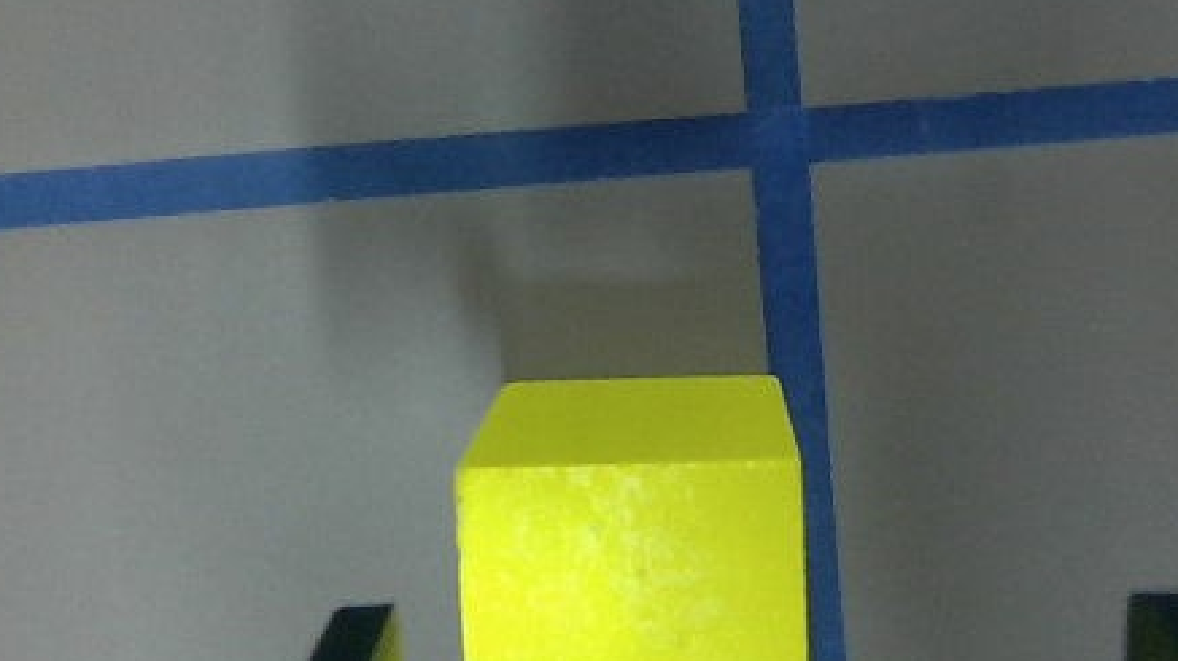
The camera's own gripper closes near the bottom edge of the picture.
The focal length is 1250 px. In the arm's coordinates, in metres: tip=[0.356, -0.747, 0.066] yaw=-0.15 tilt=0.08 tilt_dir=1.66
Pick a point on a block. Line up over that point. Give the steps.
Block: at (626, 505)
Where the gripper would land: (750, 585)
Error right in the picture ≈ -0.018 m
Error up in the picture ≈ 0.011 m
Picture right, in the arm's axes = (cos(yaw), sin(yaw)) = (cos(-0.15), sin(-0.15)) = (0.989, -0.149)
Picture up, in the arm's axes = (-sin(yaw), cos(yaw)) = (0.149, 0.989)
Move = error right × picture right + error up × picture up = -0.018 × (0.989, -0.149) + 0.011 × (0.149, 0.989) = (-0.016, 0.014) m
Target = tip + move = (0.356, -0.747) + (-0.016, 0.014) = (0.340, -0.733) m
Distance to move = √((-0.016)² + 0.014²) = 0.021 m
Lined up before moving (within 0.02 m)? 0.021 ≥ 0.02, so no
